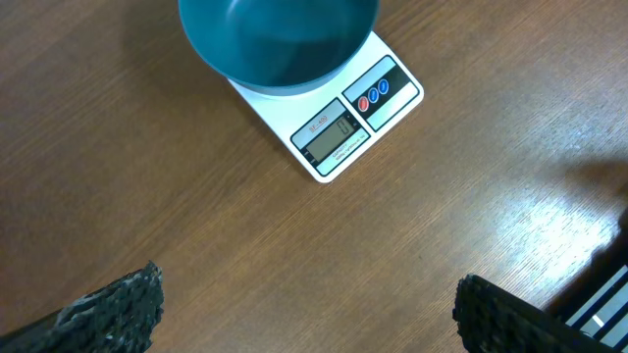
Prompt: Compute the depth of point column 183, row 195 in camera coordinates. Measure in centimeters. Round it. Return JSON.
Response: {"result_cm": 35}

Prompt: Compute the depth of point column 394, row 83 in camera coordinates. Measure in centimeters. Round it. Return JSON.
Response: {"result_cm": 34}

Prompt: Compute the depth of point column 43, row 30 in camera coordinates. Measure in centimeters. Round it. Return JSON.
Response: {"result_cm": 37}

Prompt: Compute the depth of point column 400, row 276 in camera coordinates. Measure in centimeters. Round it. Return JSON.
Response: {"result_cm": 34}

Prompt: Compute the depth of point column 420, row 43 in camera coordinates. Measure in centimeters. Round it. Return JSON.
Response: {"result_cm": 37}

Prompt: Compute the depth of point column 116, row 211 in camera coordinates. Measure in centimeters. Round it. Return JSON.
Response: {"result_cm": 35}

